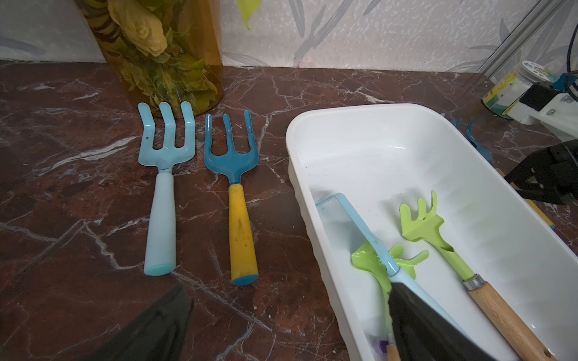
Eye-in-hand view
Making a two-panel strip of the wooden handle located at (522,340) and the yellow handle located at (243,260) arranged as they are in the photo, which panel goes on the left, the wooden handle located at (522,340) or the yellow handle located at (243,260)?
The yellow handle
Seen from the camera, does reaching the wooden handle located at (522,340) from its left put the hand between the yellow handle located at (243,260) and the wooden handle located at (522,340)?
Yes
